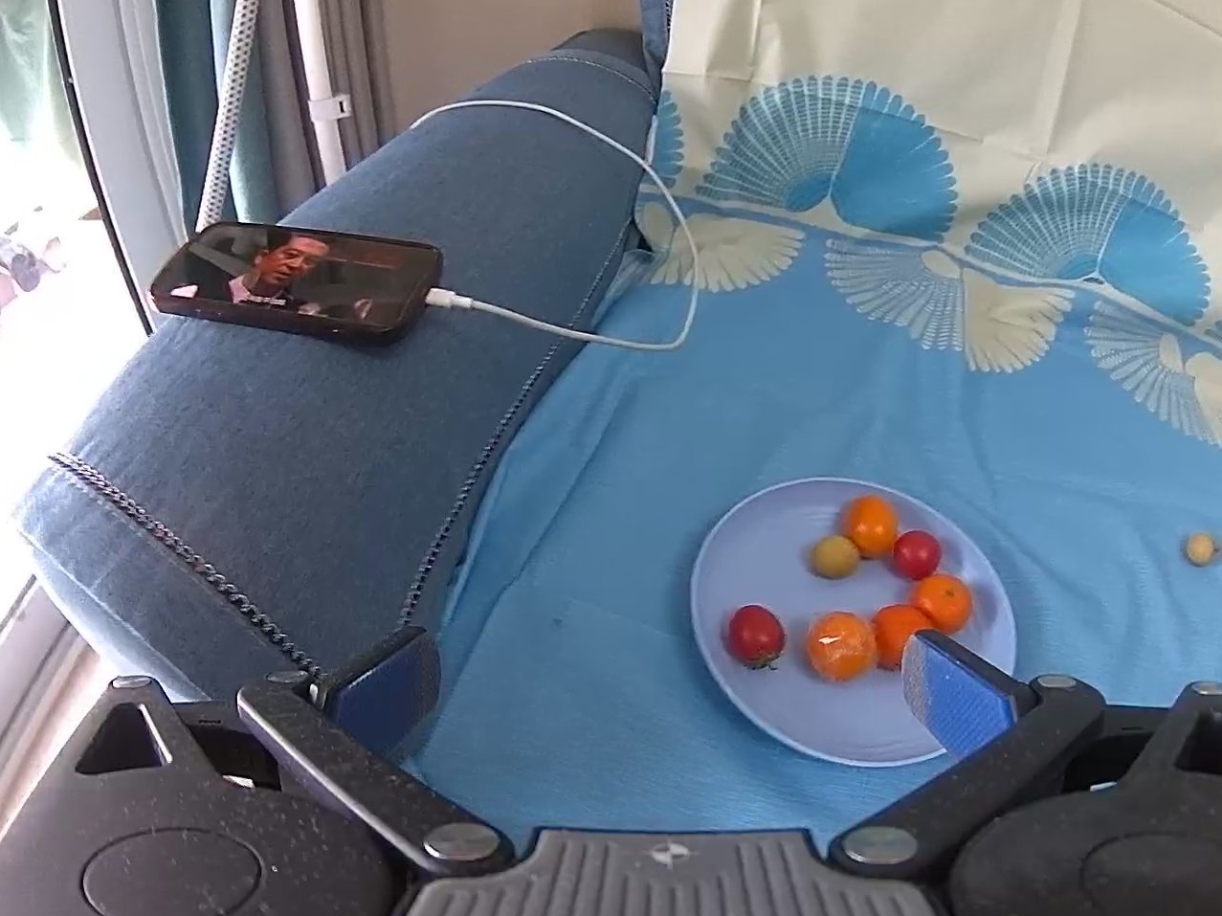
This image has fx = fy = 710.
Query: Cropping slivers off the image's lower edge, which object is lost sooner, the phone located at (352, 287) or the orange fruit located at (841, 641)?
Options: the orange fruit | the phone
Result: the orange fruit
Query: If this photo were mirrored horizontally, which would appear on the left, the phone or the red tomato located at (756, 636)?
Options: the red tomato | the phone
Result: the red tomato
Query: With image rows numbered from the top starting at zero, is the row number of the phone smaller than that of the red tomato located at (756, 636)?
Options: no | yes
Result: yes
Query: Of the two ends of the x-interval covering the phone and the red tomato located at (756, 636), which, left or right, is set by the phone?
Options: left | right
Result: left
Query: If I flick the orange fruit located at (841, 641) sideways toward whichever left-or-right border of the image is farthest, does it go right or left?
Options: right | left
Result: left
